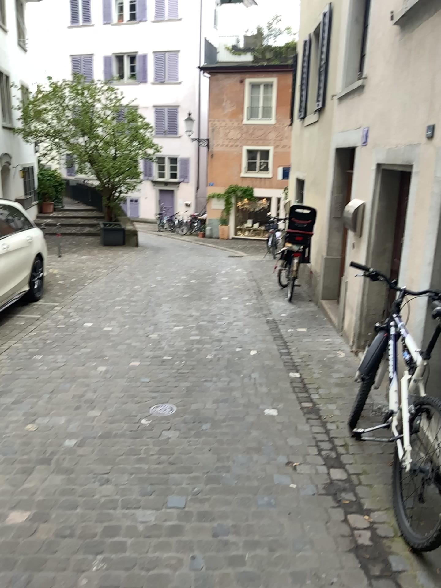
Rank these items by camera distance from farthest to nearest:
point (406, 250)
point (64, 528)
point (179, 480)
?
point (406, 250) → point (179, 480) → point (64, 528)

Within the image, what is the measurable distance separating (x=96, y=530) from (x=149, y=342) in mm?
2818

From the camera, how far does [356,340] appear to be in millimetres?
4750

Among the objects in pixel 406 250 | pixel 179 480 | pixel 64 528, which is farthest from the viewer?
pixel 406 250

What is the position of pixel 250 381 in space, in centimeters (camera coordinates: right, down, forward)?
(25, 77, 399)

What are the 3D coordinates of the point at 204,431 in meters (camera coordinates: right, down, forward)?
(-0.10, 0.93, 3.16)

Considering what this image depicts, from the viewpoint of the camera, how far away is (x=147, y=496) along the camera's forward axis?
8.12 feet

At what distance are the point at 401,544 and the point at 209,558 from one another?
85 centimetres

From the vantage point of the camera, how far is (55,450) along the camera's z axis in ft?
9.55

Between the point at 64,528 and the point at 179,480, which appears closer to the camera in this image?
the point at 64,528

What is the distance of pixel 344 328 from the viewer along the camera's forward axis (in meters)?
4.96

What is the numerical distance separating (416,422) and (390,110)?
236 centimetres

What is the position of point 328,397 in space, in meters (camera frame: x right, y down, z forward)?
(0.82, 0.83, 3.69)

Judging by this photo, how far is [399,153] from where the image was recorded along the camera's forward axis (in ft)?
11.9

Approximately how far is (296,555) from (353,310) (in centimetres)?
305

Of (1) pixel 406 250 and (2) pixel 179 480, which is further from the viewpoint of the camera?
(1) pixel 406 250

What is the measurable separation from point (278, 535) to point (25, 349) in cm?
330

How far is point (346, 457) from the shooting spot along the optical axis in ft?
9.38

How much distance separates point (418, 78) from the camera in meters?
3.50

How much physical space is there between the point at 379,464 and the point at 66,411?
6.85ft

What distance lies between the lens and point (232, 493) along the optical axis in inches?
98.4

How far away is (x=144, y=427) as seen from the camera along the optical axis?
320cm
